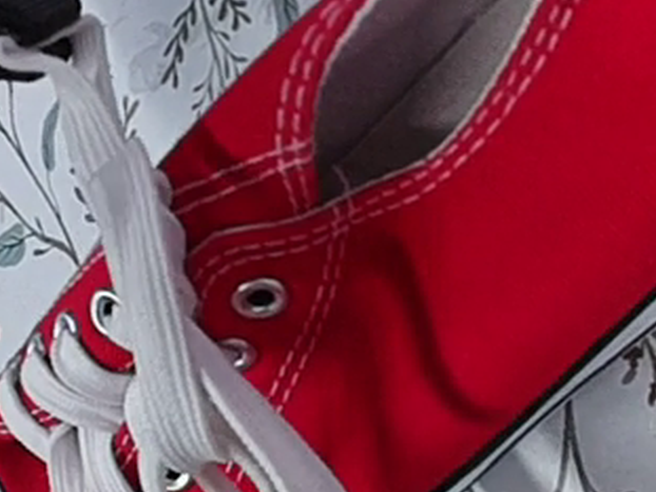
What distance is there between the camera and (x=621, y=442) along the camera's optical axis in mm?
121

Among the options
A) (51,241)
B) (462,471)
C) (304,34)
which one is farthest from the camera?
(51,241)

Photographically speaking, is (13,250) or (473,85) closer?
(473,85)

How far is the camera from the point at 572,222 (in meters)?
0.09

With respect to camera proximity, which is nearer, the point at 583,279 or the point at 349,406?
the point at 583,279

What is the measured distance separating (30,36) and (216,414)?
72mm

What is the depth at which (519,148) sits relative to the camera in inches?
3.80

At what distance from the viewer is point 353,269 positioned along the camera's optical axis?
0.378 ft

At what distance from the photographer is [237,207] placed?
0.351ft

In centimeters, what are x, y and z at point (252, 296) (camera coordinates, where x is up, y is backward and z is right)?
(-0.8, -11.7, -1.2)

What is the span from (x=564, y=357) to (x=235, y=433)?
4.8 cm

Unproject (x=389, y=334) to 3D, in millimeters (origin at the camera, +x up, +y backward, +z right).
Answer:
(-14, -111, 9)

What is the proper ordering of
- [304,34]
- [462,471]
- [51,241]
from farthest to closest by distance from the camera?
[51,241]
[462,471]
[304,34]

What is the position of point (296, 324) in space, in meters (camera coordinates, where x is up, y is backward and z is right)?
(-0.013, -0.121, -0.005)

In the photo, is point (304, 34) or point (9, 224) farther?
point (9, 224)

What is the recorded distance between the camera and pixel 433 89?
10.4 centimetres

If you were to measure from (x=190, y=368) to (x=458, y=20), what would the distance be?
6.2cm

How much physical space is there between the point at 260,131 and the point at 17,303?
17.3cm

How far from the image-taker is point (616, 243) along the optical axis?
9.1 cm

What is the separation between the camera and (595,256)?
9.2 cm

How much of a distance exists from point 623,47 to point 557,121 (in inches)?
0.54

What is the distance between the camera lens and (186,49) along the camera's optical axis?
7.79 inches
